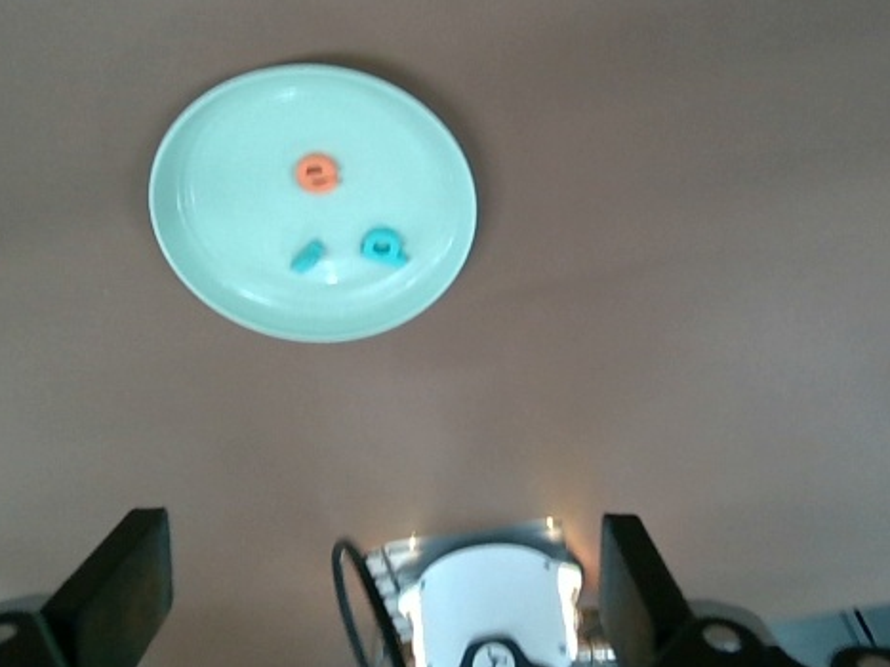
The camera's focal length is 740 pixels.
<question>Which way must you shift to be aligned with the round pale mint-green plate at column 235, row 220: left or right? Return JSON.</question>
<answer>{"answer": "left"}</answer>
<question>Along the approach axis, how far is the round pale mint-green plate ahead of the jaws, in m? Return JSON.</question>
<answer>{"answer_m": 0.316}</answer>
